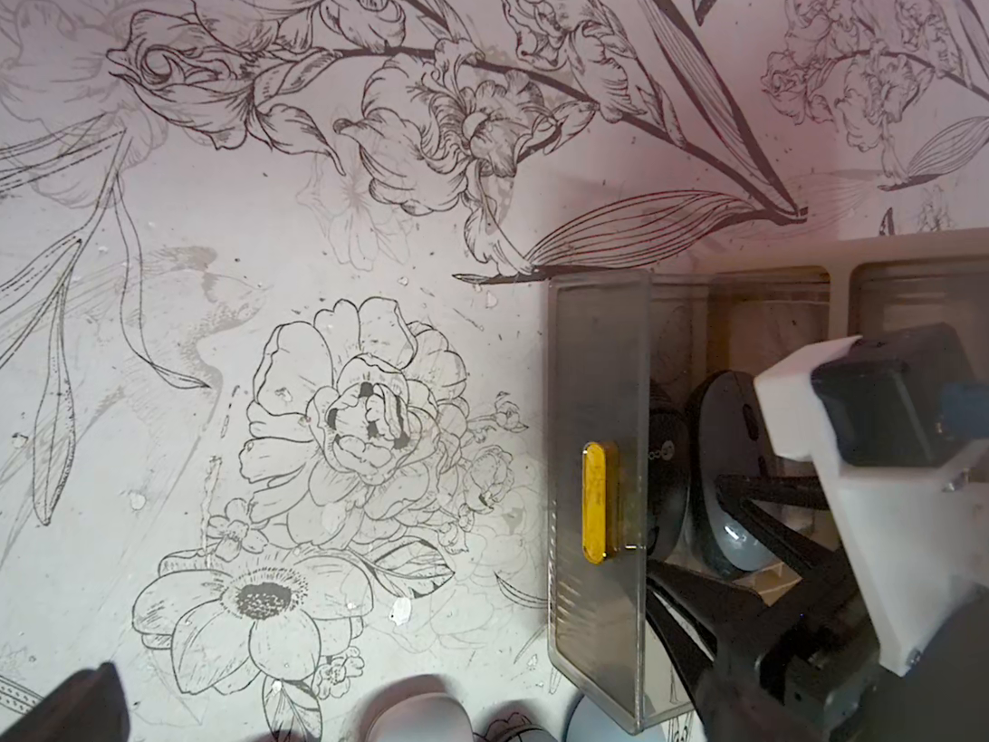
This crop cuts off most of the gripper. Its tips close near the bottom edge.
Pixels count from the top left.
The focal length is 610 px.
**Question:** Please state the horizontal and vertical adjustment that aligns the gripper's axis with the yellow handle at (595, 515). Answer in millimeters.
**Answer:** Right 82 millimeters; down 94 millimeters

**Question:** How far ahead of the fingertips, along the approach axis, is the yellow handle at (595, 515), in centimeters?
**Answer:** About 16 centimeters

